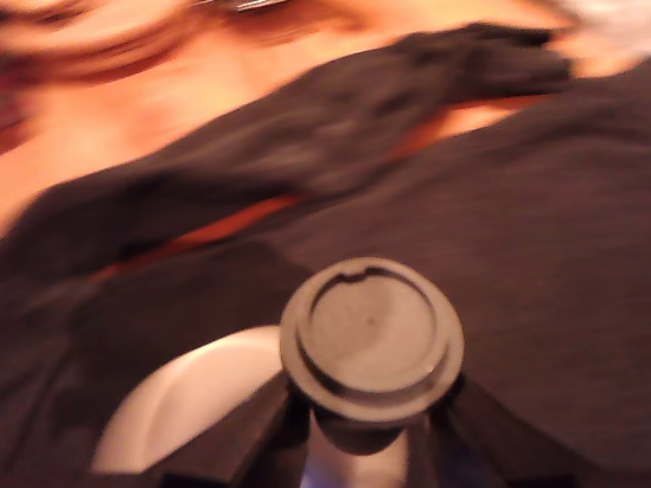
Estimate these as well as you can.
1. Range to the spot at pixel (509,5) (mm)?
Around 476mm.
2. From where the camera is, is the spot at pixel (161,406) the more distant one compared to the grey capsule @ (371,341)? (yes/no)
yes
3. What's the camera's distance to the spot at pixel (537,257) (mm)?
The camera is 292mm from the spot at pixel (537,257).
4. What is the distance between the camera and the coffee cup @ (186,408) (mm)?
About 189mm from the camera.
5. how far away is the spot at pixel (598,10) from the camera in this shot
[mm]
I'd say 537mm.
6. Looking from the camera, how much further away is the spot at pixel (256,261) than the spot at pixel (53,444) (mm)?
By about 55mm.
